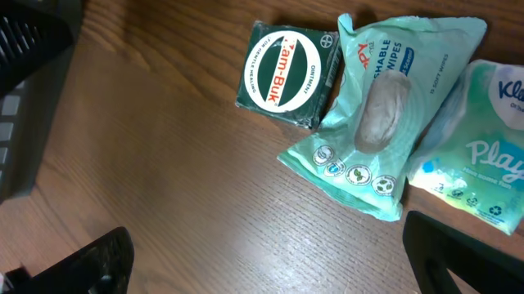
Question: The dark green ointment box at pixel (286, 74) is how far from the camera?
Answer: 181 millimetres.

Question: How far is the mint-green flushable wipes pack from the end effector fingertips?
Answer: 99 millimetres.

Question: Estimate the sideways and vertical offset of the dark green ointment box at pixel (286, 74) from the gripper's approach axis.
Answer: Right by 18 millimetres, then up by 40 millimetres.

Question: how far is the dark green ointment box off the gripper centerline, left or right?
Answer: Right by 18 millimetres.

